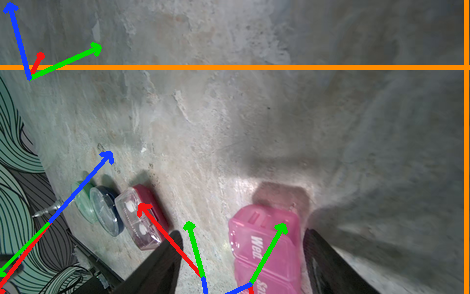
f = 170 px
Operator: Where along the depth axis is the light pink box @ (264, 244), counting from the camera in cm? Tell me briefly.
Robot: I'd say 9.1 centimeters.
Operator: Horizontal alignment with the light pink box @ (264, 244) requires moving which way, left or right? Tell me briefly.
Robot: Right, I think.
